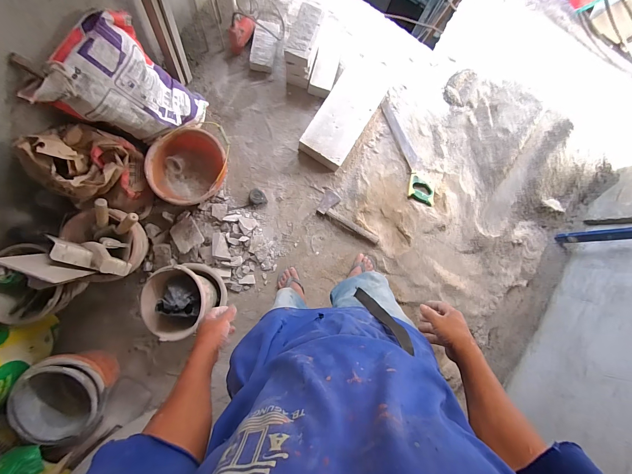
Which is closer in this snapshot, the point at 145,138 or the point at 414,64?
the point at 145,138

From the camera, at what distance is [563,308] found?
1338 mm

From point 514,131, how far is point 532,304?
838 millimetres

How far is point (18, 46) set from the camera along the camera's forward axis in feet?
2.40

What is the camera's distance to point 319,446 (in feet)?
0.71

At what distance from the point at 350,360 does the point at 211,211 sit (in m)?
1.05

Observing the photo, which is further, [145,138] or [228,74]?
[228,74]

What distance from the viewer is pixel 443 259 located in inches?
49.49

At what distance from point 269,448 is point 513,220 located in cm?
149.7

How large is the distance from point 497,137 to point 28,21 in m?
1.66

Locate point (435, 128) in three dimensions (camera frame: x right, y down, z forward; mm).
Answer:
(562, -514, 1356)

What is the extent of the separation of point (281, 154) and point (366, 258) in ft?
1.97

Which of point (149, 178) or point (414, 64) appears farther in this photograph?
point (414, 64)

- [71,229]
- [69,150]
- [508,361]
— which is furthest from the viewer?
[508,361]

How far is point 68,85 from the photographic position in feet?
2.60

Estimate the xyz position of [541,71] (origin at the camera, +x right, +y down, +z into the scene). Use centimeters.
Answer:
(129.4, -94.9, 164.9)

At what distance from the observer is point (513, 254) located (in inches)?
52.89

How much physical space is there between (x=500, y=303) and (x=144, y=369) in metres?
1.58

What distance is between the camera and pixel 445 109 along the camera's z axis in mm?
1372

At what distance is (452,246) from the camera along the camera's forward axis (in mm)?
1267

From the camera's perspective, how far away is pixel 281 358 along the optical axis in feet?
1.20

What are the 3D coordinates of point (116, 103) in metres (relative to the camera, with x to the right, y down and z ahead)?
(-0.618, -0.415, 0.890)

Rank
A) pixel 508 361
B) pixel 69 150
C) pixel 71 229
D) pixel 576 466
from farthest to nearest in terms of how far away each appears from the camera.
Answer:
pixel 508 361, pixel 71 229, pixel 69 150, pixel 576 466
